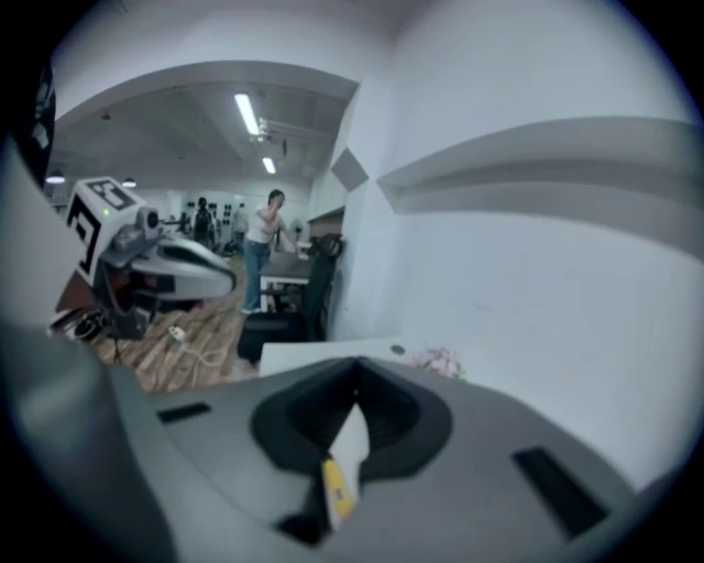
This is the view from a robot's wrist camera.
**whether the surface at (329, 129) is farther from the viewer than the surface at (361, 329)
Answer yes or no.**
yes

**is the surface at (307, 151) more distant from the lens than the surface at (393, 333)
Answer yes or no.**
yes

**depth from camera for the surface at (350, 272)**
approx. 94.6cm

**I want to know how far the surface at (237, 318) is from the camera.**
approx. 188.8cm

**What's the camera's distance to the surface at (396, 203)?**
approx. 87.6cm

